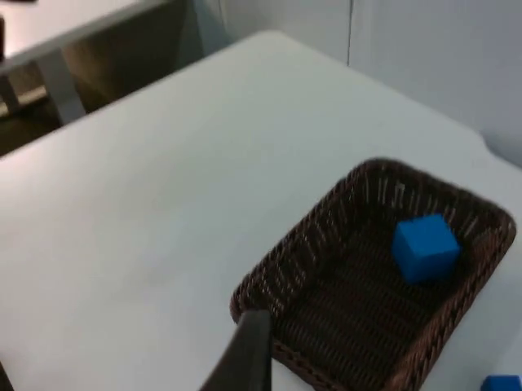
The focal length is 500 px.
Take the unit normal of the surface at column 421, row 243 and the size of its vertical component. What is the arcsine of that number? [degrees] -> 88°
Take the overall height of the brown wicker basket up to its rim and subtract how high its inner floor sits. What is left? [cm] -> 5.9cm
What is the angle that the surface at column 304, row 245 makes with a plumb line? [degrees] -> 18°
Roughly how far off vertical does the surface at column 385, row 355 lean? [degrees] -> 89°
